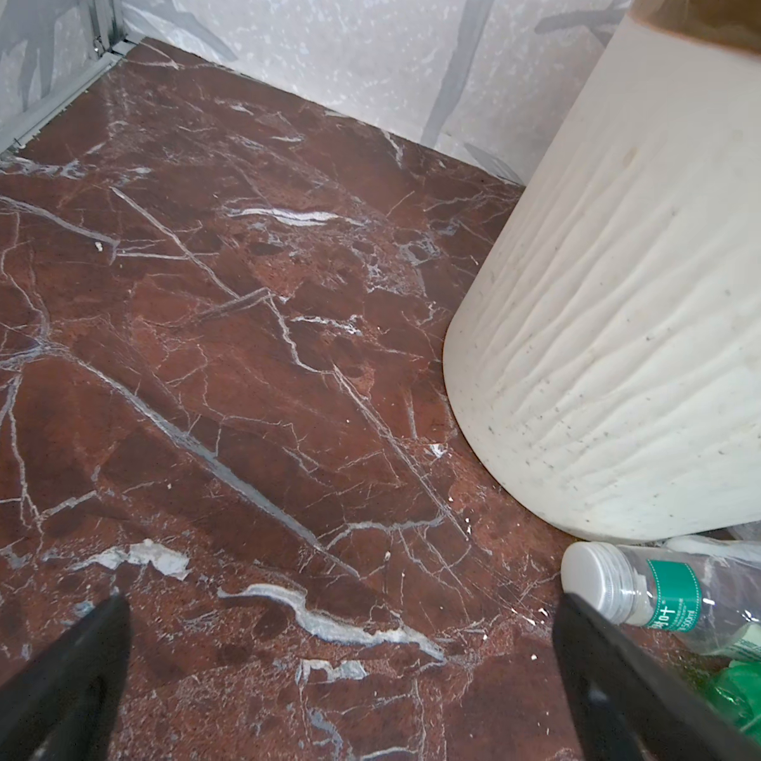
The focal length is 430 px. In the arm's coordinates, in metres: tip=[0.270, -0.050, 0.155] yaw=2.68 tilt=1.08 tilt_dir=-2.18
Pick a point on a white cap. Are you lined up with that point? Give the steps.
White cap: at (595, 580)
Where the gripper would land if lowered straight down: (258, 661)
Gap right in the picture ≈ 0.181 m
Gap up in the picture ≈ 0.034 m
Picture right, in the arm's axes = (cos(yaw), sin(yaw)) = (cos(2.68), sin(2.68)) = (-0.895, 0.445)
Picture up, in the arm's axes = (-sin(yaw), cos(yaw)) = (-0.445, -0.895)
Move = gap right · picture right + gap up · picture up = 0.181 · (-0.895, 0.445) + 0.034 · (-0.445, -0.895) = (-0.177, 0.050) m
Target = tip + move = (0.270, -0.050) + (-0.177, 0.050) = (0.093, 0.000) m
Distance to move = √((-0.177)² + 0.050²) = 0.184 m
Lined up (within 0.02 m)? 0.184 ≥ 0.02, so no
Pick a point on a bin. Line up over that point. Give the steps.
Bin: at (689, 297)
Where the gripper would land if lowered straight down: (258, 661)
Gap right in the picture ≈ 0.130 m
Gap up in the picture ≈ 0.100 m
Picture right, in the arm's axes = (cos(yaw), sin(yaw)) = (cos(2.68), sin(2.68)) = (-0.895, 0.445)
Picture up, in the arm's axes = (-sin(yaw), cos(yaw)) = (-0.445, -0.895)
Move = gap right · picture right + gap up · picture up = 0.130 · (-0.895, 0.445) + 0.100 · (-0.445, -0.895) = (-0.161, -0.032) m
Target = tip + move = (0.270, -0.050) + (-0.161, -0.032) = (0.109, -0.082) m
Distance to move = √((-0.161)² + (-0.032)²) = 0.164 m
Lined up before moving (within 0.02 m)? 0.164 ≥ 0.02, so no
